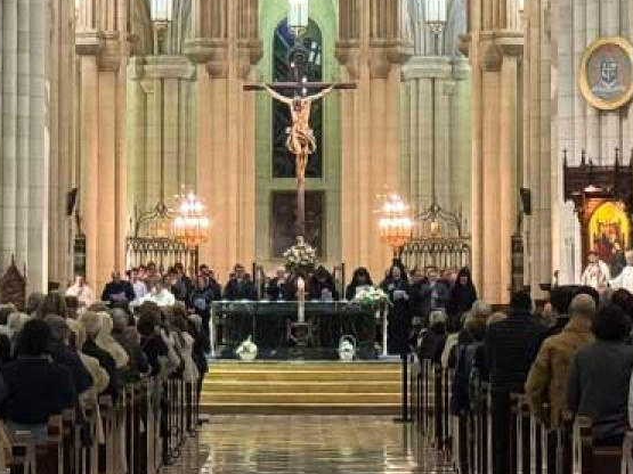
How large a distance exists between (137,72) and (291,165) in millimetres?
4908

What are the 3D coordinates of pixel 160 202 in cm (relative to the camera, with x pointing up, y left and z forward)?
(92, 412, 5989)

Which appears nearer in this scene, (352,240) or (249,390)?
(249,390)

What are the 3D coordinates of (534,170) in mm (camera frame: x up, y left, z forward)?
(1376, -4494, 46930)

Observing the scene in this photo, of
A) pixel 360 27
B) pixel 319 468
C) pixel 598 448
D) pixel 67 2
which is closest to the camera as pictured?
pixel 598 448

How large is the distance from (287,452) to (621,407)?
1208 centimetres

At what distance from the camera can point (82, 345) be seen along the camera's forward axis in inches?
670

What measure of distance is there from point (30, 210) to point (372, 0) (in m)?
18.9

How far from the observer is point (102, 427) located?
16.2 metres

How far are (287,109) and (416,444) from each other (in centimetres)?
3698

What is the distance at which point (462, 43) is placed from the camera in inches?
2148

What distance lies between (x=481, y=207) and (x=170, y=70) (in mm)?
11468

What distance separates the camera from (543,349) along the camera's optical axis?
14.4 meters

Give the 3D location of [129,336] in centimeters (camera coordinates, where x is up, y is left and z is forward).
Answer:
(-90, 169, 2051)

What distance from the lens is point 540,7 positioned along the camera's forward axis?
47305 millimetres

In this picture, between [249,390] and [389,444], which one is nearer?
[389,444]

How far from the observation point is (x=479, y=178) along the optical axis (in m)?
54.2

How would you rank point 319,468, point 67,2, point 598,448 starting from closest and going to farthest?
point 598,448 → point 319,468 → point 67,2

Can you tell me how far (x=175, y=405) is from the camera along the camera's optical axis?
85.3 feet

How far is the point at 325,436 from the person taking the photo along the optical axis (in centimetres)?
2744

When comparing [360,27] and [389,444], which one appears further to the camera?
[360,27]

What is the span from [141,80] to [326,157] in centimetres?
551

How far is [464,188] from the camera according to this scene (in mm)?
60646
